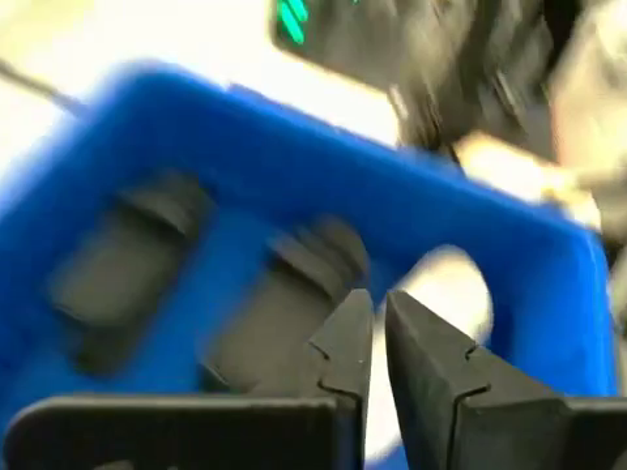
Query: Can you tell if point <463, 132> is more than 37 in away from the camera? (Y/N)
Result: N.
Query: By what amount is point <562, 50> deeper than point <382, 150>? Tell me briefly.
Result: Estimated 3.3 in.
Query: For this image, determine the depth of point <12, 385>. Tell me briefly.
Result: I'd estimate 17.8 in.
